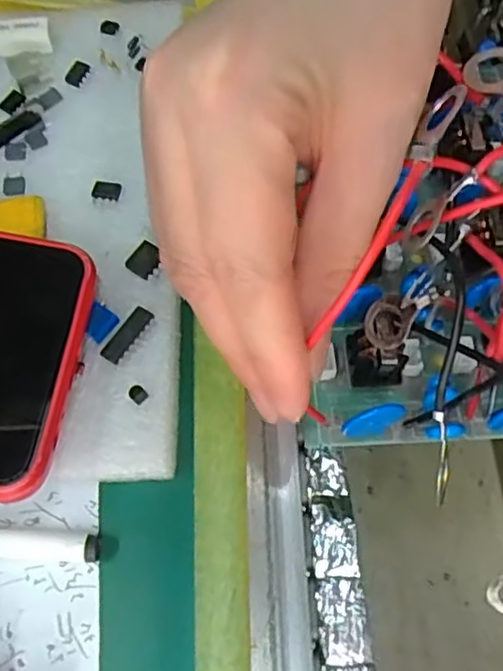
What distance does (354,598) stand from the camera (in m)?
0.281

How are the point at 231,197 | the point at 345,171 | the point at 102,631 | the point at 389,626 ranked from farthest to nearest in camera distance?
the point at 389,626 → the point at 102,631 → the point at 345,171 → the point at 231,197

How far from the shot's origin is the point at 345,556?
0.942ft

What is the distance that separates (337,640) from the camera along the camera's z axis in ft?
0.902

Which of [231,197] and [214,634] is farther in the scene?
[214,634]

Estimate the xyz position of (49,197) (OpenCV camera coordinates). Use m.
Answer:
(-0.070, -0.048, 0.223)

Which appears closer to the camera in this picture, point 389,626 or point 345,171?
point 345,171

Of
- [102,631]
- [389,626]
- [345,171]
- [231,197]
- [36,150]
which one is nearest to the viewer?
[231,197]

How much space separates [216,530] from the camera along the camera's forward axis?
0.599 ft

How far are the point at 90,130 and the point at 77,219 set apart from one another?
0.122ft

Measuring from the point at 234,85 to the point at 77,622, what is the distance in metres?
0.143

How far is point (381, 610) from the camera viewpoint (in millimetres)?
286

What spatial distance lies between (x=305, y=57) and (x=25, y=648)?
0.163m

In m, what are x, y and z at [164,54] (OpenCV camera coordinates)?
(-0.019, -0.061, 0.140)

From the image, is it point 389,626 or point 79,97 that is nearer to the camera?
point 79,97

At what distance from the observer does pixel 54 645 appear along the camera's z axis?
0.176 metres

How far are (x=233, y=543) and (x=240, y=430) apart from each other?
0.102ft

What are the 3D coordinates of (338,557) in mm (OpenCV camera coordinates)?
(38, 96, 288)

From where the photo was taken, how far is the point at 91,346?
19.7 cm

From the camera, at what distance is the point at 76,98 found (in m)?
0.240

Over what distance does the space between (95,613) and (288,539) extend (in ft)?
0.187

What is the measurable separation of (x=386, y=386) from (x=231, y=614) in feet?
0.284

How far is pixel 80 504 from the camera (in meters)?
0.190
